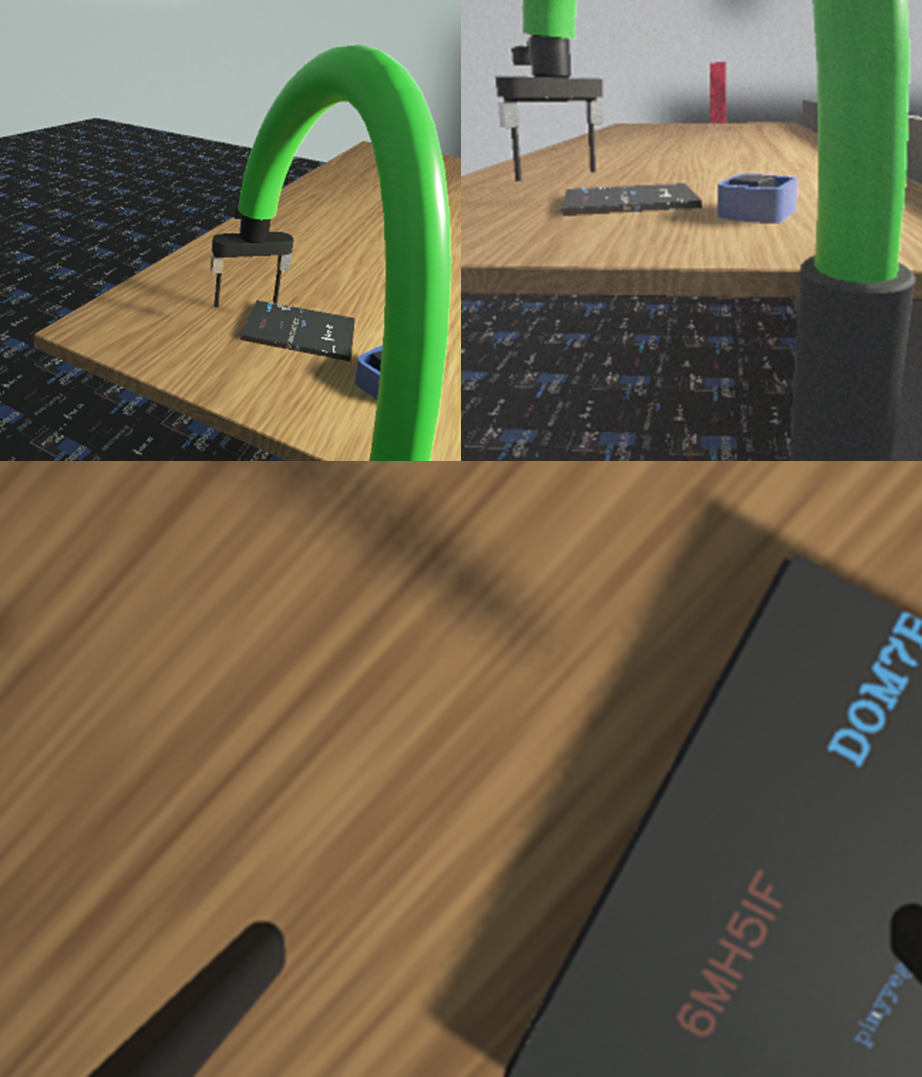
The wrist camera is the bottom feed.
(1) How do I reposition the tool tip sideways and up or down so it's aimed at the book seen at (805, 875)? Use inches. Just the number. Use signs: + is left and down.
Solution: -1.8, -0.1
(2) How far must I push the gripper forward so the fingertips line up with the book seen at (805, 875)? Use inches. Just the number.
Solution: 1.3
